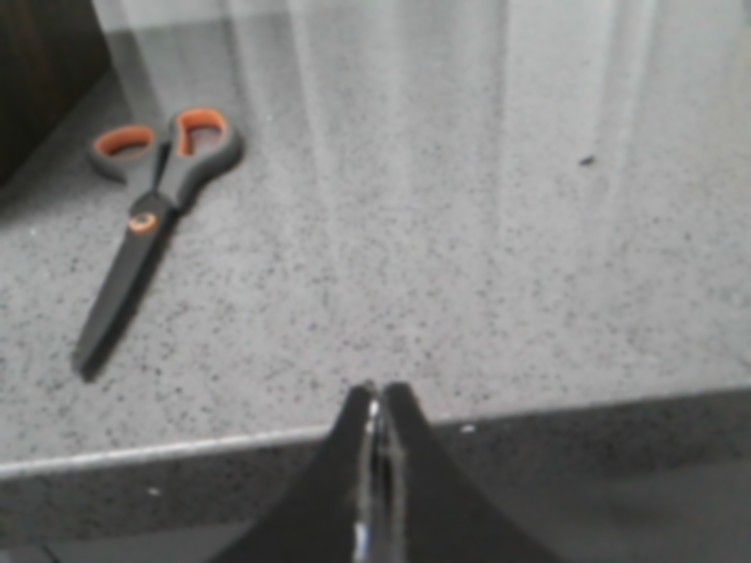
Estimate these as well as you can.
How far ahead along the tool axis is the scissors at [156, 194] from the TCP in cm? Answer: 16.5
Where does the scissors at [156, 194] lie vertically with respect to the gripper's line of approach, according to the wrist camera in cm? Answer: up: 1.0
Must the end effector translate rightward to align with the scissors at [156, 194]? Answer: No.
